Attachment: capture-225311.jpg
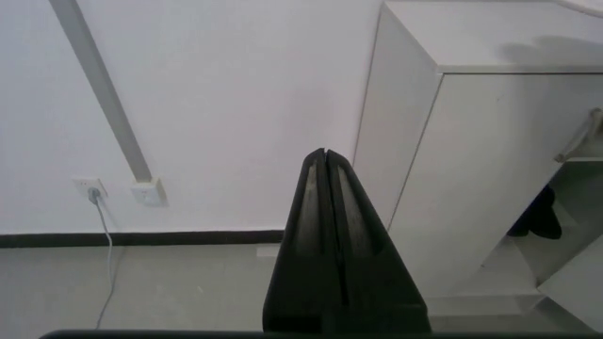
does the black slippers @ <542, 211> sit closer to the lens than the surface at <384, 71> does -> No.
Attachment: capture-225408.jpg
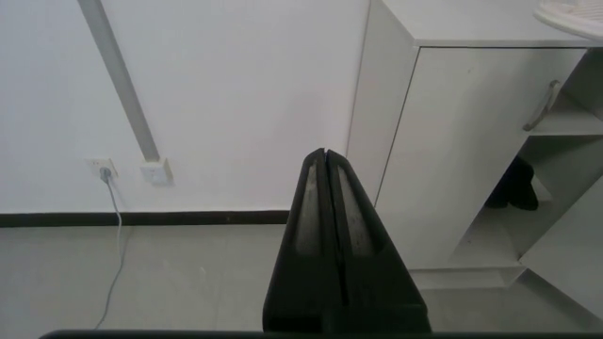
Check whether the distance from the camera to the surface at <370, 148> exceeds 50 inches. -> No.
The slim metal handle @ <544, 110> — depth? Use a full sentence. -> The scene depth at the slim metal handle @ <544, 110> is 17.5 inches.
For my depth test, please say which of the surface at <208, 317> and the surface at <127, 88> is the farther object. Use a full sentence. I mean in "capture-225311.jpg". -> From the camera's viewpoint, the farther of the surface at <208, 317> and the surface at <127, 88> is the surface at <208, 317>.
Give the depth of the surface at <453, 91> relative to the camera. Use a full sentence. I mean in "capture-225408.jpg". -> By my estimate, the surface at <453, 91> is 16.5 inches from the camera.
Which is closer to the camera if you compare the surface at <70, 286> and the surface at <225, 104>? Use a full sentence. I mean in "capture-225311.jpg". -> Between the surface at <70, 286> and the surface at <225, 104>, the one closer to the camera is the surface at <225, 104>.
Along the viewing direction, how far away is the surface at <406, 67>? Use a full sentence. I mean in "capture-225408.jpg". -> From where the picture was taken, the surface at <406, 67> is about 16.3 inches away.
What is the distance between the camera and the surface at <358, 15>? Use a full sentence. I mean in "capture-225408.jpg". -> The surface at <358, 15> appears at a camera distance of 23.4 inches.
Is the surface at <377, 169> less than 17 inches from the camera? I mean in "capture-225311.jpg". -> No.
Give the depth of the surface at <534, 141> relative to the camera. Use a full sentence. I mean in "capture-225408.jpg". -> The z-distance from the camera to the surface at <534, 141> is 30.4 inches.
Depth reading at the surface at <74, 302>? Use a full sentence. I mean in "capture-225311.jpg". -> The surface at <74, 302> lies at roughly 33.3 inches from the camera.
